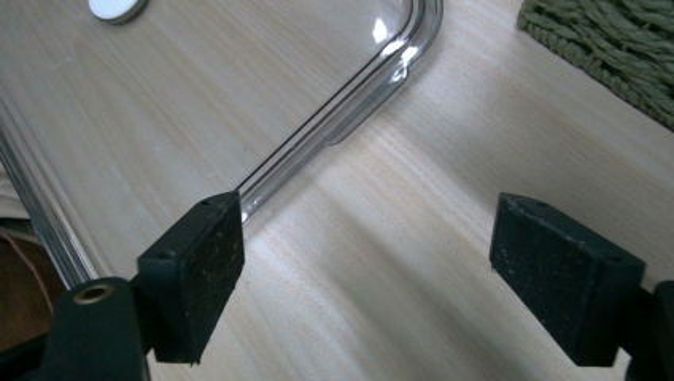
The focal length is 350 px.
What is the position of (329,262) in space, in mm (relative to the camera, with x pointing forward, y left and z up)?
(134, 3, -28)

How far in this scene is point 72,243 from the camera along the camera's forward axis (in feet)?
0.54

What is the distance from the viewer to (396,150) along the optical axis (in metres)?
0.14

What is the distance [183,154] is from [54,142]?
80 millimetres

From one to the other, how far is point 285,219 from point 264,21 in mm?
96

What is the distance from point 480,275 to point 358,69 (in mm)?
95

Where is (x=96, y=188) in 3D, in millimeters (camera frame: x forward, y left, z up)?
(167, 117, 1)

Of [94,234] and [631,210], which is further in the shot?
[94,234]

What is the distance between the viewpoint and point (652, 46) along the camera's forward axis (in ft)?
0.32

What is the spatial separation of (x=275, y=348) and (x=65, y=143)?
0.495 ft

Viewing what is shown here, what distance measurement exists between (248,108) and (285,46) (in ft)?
0.11

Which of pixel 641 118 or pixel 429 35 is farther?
pixel 429 35

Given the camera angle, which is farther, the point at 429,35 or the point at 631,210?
the point at 429,35

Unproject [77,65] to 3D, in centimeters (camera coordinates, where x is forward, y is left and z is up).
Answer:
(18.6, 14.1, 6.8)

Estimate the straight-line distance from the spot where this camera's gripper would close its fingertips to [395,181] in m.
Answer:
0.03

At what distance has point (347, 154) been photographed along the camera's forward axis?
14.1 centimetres

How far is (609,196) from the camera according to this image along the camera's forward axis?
4.59 inches

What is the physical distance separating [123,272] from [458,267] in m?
0.14

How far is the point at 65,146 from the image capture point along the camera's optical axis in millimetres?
177

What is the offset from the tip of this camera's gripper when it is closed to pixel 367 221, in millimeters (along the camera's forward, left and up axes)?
(21, -3, -6)

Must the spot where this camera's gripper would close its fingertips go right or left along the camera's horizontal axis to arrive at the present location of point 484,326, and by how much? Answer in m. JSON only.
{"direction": "right", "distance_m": 0.042}

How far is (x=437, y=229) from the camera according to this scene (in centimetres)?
12.7

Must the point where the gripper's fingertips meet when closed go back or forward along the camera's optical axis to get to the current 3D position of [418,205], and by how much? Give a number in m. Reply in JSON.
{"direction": "forward", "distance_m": 0.018}

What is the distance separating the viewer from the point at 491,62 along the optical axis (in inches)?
5.29

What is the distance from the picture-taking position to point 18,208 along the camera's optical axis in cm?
19.8
